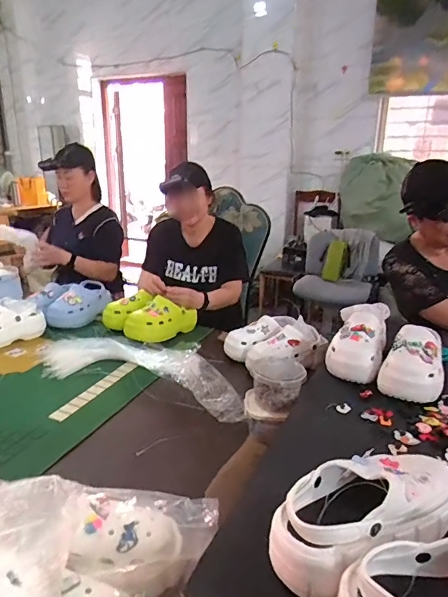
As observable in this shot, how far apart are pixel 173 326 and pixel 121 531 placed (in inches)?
31.15

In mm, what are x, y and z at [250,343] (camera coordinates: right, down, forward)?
(75, 125, 1181)

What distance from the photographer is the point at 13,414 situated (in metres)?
0.926

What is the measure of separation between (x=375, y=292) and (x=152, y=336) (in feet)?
5.481

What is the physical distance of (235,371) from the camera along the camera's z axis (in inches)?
45.83

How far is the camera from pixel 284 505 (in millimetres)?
478

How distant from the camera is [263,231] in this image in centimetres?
190.6

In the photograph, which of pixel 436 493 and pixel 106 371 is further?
pixel 106 371

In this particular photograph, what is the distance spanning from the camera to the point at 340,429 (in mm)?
738

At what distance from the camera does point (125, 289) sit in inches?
85.42

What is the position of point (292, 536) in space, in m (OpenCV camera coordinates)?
(0.072, 0.250, 0.446)

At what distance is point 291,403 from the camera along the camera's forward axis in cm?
84.1

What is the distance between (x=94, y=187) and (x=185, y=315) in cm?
89.9

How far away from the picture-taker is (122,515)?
1.866ft

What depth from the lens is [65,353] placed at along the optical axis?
115.6 centimetres

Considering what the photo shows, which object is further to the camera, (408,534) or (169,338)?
(169,338)

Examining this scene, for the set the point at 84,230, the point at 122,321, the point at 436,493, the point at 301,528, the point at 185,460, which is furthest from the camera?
the point at 84,230

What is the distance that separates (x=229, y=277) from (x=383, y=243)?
1402 millimetres

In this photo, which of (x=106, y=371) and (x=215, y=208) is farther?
(x=215, y=208)

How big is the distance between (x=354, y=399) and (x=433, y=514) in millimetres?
345

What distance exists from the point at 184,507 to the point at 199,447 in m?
0.234

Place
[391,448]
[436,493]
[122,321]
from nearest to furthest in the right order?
1. [436,493]
2. [391,448]
3. [122,321]

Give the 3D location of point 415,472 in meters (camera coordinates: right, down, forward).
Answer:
(0.235, 0.213, 0.519)
